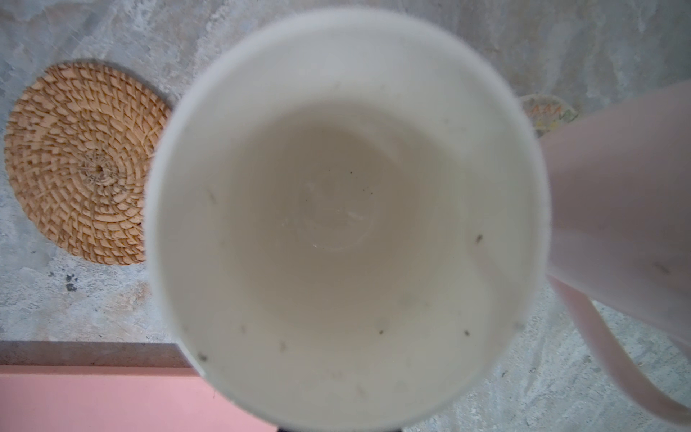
(1) Depth reading at pixel (228, 39)?
Solution: About 14.3cm from the camera.
(2) Where along the depth axis is pixel (111, 77), counting from the camera?
Solution: Depth: 13.9cm.
(3) For pixel (121, 319) and pixel (581, 222), whose distance to the camera is larger?
Solution: Looks like pixel (121, 319).
(4) Report the depth value at pixel (92, 64).
Solution: Around 13.9cm.
(5) Distance between pixel (111, 77) and pixel (121, 319) please
Solution: Just about 14.5cm.
